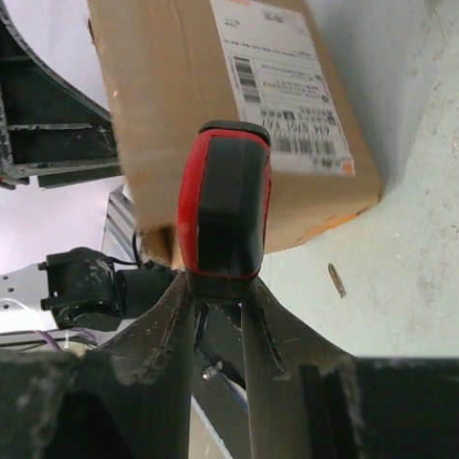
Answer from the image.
The real width of the red-and-black utility knife is roughly 22 millimeters.
Based on the photo, the length of the red-and-black utility knife is estimated at 48 millimeters.
The estimated distance from the box at x=207, y=59 to the white label at x=283, y=96 is 50 millimeters.
